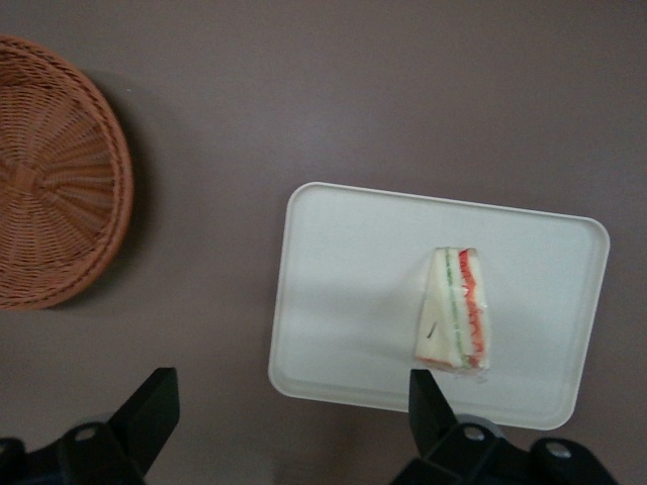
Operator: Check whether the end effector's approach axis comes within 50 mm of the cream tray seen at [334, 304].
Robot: no
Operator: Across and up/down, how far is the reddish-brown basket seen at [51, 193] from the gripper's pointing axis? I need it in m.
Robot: Aligning the claw with the reddish-brown basket seen at [51, 193] in gripper coordinates takes 0.312 m to the left and 0.066 m up.
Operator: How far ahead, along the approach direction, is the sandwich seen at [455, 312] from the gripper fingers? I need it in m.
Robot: Close to 0.257 m.
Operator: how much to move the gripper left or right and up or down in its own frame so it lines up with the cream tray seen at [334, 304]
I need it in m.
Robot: To line the gripper up with the cream tray seen at [334, 304] in its own frame, it should move 0.023 m to the right and 0.069 m down.
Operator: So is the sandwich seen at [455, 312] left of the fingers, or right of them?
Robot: right
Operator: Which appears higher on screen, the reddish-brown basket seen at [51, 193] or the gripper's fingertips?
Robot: In the photo, the reddish-brown basket seen at [51, 193] appears higher than the gripper's fingertips.
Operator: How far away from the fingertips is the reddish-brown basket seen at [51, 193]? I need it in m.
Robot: Around 0.448 m to the reddish-brown basket seen at [51, 193].
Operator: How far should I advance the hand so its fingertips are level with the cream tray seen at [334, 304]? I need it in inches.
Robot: Still 12.1 in.
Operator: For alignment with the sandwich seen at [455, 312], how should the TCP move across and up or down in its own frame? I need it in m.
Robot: To center the sandwich seen at [455, 312] on the tool axis, the gripper moves 0.155 m to the right and 0.062 m down.
